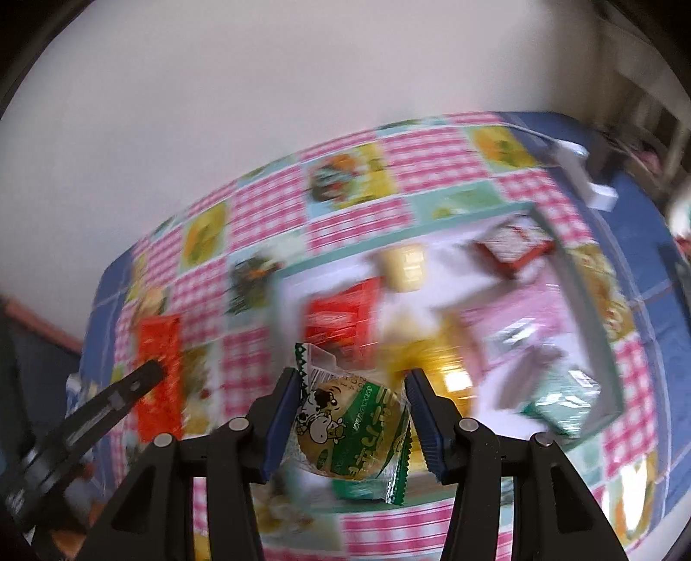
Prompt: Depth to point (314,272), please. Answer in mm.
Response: Estimated at 273 millimeters.

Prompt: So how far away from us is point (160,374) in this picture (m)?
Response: It's roughly 0.160 meters from the lens.

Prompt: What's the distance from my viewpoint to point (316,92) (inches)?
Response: 11.8 inches, roughly.

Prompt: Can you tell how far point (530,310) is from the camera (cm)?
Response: It's 16.9 centimeters away.

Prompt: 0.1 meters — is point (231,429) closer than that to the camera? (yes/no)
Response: Yes.

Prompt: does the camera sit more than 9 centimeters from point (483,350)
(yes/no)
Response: Yes.

